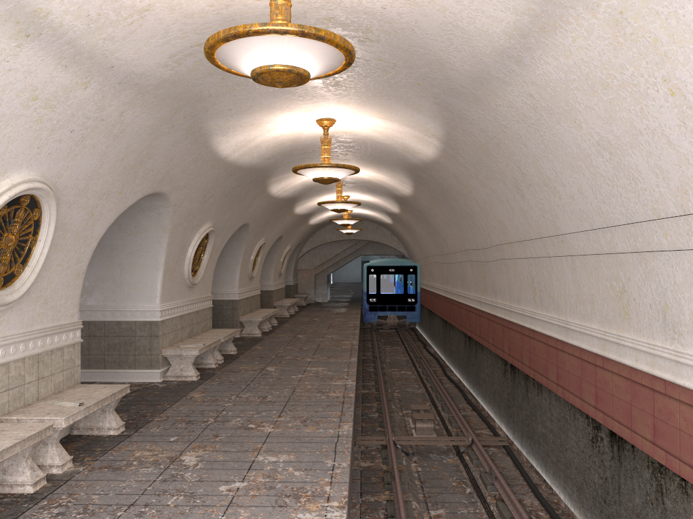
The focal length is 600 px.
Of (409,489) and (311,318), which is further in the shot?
(311,318)

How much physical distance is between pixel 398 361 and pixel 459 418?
8073mm

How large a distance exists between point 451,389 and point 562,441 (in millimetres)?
6597

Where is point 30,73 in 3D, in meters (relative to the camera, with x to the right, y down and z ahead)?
(-2.28, -1.34, 4.33)

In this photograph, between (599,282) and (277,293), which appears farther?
(277,293)

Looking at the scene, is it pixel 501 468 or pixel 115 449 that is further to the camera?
pixel 501 468

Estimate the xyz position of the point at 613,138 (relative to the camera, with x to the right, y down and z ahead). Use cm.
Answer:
(195, -89, 439)

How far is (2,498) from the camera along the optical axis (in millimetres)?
4778

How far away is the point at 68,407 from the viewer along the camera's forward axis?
225 inches

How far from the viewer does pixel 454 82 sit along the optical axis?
19.3 ft

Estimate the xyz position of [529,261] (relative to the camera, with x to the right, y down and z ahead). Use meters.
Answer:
(2.45, 0.02, 8.03)

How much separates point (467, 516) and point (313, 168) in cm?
495

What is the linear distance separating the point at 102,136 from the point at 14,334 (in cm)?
204

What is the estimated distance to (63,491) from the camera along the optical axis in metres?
4.92

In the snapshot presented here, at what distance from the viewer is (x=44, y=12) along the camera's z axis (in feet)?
12.8

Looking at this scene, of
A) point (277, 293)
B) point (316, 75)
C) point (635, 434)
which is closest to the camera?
point (316, 75)

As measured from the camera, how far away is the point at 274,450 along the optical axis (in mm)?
6002

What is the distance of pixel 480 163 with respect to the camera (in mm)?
7767

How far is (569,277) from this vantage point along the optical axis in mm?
6578

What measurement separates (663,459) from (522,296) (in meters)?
4.18

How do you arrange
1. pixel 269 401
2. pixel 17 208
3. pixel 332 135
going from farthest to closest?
pixel 332 135 → pixel 269 401 → pixel 17 208

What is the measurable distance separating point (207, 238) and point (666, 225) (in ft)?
28.8

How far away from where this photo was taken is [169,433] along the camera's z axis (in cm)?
662
